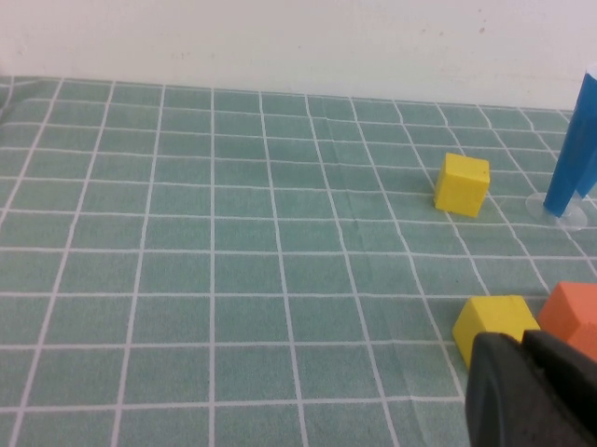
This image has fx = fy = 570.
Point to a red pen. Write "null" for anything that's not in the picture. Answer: null
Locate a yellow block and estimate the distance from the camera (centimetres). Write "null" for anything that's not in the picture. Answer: (492, 321), 33.8 centimetres
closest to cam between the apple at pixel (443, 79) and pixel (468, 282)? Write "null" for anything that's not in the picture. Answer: null
